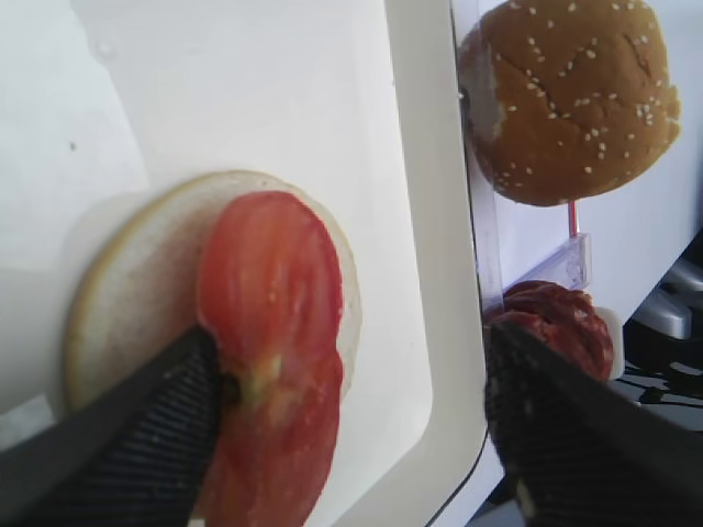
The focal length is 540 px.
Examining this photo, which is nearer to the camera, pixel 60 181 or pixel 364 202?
pixel 60 181

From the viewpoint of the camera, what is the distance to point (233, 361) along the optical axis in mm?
114

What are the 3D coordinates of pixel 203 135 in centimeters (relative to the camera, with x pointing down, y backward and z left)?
(-2.9, -15.3, 4.2)

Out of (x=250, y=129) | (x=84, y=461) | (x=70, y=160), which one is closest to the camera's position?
(x=84, y=461)

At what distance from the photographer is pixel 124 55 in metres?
0.136

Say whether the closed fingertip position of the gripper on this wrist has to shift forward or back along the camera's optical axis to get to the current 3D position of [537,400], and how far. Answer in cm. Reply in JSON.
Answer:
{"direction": "back", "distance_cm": 2.9}

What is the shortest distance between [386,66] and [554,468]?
0.546ft

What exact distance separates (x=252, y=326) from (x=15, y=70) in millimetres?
76

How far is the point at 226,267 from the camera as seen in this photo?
0.375 feet

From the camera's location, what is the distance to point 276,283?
0.116 meters

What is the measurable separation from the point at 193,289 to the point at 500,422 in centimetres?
7.9

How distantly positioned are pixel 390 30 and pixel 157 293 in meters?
0.141

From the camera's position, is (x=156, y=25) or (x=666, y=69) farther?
(x=666, y=69)

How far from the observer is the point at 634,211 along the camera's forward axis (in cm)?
48.7

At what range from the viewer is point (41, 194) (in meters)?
0.123

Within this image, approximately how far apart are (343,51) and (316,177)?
0.158 ft

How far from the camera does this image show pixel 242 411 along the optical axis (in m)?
0.114

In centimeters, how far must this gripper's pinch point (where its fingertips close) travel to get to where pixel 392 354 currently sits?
10.8

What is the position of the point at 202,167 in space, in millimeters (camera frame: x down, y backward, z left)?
(-20, -153, 43)

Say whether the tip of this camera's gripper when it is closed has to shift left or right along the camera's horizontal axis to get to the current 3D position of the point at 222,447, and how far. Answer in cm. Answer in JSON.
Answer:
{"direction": "left", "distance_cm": 2.9}

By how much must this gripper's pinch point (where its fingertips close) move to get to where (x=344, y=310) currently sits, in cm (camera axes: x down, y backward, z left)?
(-0.4, -5.6, 0.4)

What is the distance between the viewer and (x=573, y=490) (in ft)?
0.260

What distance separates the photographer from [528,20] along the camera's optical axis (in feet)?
0.667

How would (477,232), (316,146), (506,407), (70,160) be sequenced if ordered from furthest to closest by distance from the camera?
(477,232), (316,146), (70,160), (506,407)

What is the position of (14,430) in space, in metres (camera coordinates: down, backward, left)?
(0.043, -0.120, 0.075)

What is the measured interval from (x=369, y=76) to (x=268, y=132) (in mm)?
57

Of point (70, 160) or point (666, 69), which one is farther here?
point (666, 69)
